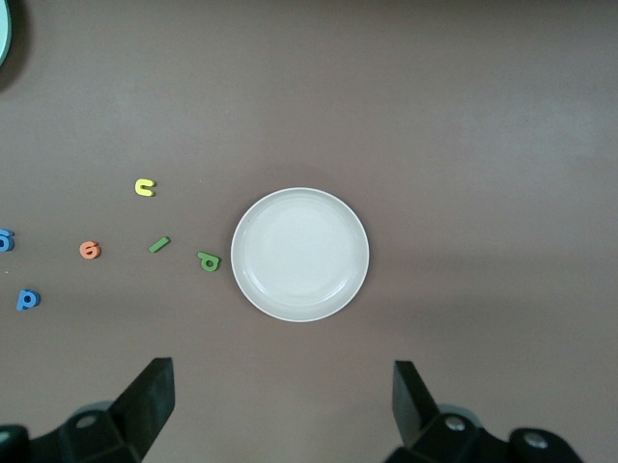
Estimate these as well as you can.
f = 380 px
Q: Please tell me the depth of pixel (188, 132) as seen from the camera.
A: It's 533 millimeters away.
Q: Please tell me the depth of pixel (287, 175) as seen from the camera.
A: It's 544 millimeters away.
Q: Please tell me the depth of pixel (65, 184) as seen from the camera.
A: It's 542 millimeters away.
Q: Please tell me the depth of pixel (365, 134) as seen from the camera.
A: It's 537 millimeters away.
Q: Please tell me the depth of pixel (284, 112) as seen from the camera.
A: It's 530 millimeters away.
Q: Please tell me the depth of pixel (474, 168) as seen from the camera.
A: It's 546 millimeters away.
